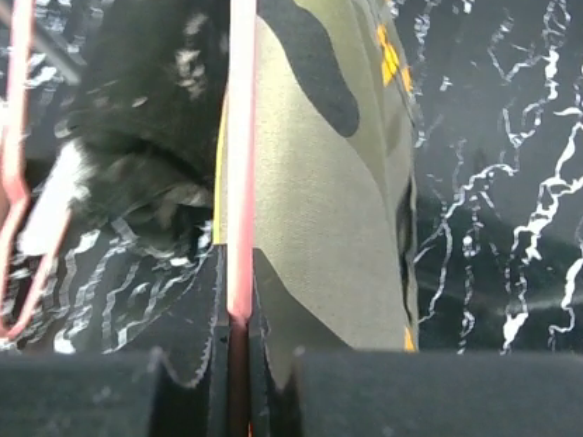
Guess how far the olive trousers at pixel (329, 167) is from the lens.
around 18.9 cm
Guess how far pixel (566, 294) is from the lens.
around 51.4 cm
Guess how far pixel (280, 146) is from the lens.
around 18.0 cm
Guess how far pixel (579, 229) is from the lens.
around 52.5 cm
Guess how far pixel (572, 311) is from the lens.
around 51.0 cm
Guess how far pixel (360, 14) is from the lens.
around 21.4 cm
